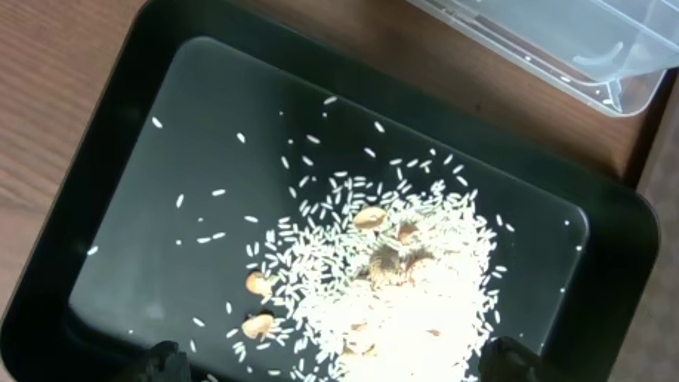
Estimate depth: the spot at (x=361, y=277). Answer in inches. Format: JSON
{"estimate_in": 9.9}
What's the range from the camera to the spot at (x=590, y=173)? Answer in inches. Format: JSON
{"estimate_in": 9.4}
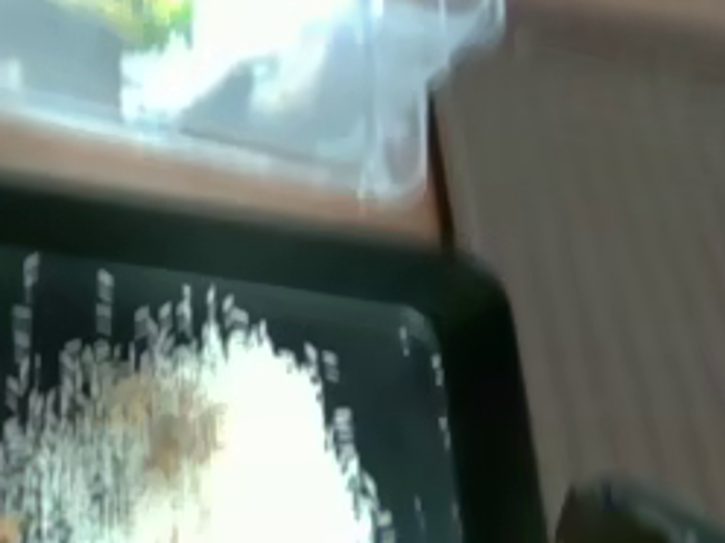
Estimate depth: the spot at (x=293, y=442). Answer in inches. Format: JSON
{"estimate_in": 13.8}
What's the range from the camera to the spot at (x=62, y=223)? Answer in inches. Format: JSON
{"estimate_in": 13.6}
